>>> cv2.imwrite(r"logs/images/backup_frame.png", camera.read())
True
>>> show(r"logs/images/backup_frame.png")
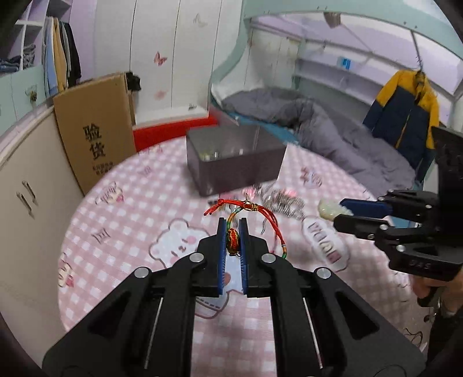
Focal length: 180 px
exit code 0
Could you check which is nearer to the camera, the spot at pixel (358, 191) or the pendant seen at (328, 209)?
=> the pendant seen at (328, 209)
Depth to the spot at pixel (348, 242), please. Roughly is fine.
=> 21 cm
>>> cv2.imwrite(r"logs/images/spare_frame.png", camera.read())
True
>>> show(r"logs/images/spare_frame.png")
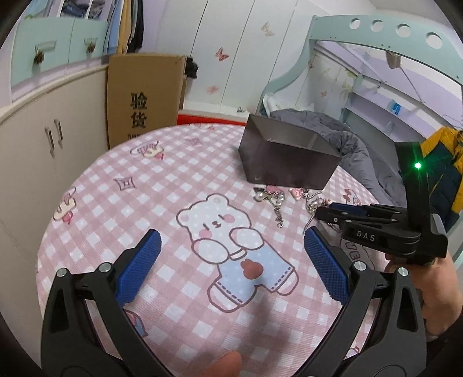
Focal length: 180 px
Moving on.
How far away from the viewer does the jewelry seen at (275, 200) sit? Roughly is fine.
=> 23 cm
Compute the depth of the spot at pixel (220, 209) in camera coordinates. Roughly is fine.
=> 19 cm
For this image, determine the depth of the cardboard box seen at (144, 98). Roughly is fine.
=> 84 cm
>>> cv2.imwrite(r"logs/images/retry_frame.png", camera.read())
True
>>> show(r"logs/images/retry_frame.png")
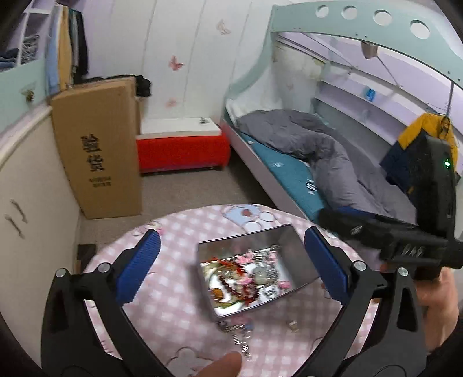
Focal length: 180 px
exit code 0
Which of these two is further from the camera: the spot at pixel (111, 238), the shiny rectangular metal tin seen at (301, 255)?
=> the spot at pixel (111, 238)
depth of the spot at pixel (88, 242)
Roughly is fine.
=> 80 cm
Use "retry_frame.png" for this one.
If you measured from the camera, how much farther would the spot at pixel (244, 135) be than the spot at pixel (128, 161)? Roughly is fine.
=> 50 cm
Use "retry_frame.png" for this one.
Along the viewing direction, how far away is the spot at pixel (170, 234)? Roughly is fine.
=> 27 cm
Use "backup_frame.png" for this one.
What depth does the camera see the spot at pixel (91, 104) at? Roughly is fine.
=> 65 cm
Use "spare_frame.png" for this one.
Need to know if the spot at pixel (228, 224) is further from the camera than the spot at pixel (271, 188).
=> no
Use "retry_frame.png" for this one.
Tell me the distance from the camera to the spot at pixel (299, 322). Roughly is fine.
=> 18 cm
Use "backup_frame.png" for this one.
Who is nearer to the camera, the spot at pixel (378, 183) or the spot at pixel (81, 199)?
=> the spot at pixel (378, 183)
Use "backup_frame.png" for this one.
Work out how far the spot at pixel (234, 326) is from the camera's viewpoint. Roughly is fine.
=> 13 cm
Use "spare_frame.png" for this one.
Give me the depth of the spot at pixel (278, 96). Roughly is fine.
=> 166 cm
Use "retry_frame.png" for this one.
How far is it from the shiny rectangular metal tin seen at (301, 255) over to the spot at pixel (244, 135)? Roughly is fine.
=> 122 cm
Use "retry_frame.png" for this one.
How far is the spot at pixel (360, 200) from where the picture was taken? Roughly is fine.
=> 66 cm
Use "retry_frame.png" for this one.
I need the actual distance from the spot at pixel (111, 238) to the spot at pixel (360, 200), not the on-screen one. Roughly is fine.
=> 139 cm
